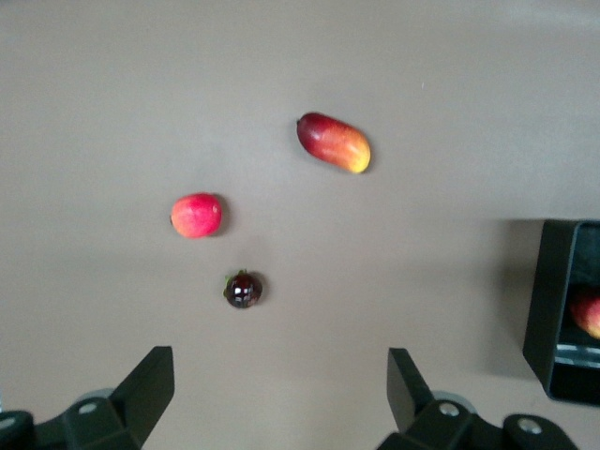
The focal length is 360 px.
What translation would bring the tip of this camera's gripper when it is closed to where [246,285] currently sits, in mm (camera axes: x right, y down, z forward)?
(-82, 29, 424)

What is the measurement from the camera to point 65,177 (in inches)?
26.54

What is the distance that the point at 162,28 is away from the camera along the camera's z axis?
0.60 m

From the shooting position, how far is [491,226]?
0.55m

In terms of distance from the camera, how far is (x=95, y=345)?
28.11 inches

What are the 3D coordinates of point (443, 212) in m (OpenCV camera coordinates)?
(0.218, -0.026, 0.561)

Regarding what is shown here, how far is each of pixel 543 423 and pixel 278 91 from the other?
1.856ft

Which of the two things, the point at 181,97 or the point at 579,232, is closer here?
the point at 579,232

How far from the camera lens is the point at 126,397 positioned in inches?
4.52

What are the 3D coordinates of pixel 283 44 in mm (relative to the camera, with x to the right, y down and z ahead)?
(-31, -291, 569)

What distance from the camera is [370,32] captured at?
0.55m

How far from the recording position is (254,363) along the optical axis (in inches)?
25.82

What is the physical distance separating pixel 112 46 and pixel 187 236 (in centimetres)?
35.9

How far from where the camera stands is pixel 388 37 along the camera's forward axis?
0.54 m

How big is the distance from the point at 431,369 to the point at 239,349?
33.4 centimetres

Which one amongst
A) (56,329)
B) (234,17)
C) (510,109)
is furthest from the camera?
(56,329)

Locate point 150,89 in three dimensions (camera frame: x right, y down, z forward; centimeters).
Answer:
(-26.2, -24.0, 62.0)

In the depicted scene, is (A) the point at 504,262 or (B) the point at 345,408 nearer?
(A) the point at 504,262

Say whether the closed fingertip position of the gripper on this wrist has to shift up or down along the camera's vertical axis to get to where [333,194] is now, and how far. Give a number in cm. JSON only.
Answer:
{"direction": "up", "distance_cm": 11.8}

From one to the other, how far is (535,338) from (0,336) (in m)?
1.00

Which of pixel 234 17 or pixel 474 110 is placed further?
pixel 234 17

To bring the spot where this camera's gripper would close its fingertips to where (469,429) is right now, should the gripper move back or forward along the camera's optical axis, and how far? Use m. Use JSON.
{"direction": "back", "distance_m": 0.067}

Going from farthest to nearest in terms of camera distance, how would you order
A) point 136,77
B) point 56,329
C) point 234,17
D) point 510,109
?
1. point 56,329
2. point 136,77
3. point 234,17
4. point 510,109

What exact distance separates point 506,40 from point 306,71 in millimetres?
292

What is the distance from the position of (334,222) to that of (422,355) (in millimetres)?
265

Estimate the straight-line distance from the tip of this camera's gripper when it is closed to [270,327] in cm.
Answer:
49.1

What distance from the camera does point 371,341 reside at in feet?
2.00
